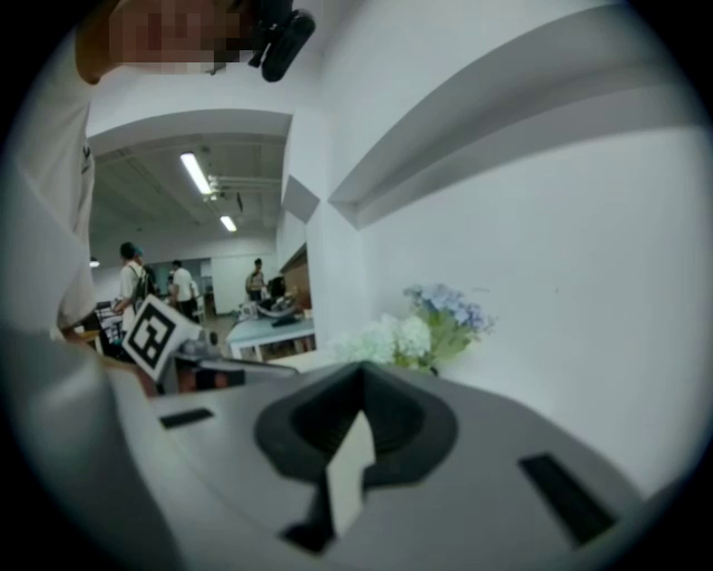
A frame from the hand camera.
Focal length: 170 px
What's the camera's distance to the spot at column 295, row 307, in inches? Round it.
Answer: Close to 54 inches.
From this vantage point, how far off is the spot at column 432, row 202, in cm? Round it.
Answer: Roughly 46 centimetres.
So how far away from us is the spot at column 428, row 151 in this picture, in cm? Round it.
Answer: About 43 centimetres.
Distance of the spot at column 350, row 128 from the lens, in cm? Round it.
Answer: Roughly 52 centimetres.
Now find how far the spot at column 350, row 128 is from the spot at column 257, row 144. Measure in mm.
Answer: It comes to 2515 millimetres.
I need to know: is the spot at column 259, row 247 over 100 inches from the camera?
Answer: yes
